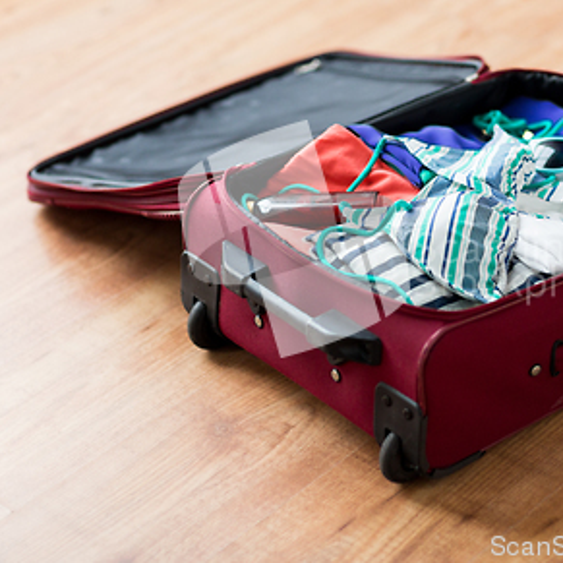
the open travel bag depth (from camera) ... 169 cm
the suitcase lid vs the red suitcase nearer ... The red suitcase
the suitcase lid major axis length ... 64 cm
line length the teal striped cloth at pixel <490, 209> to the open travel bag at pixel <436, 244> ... 8 cm
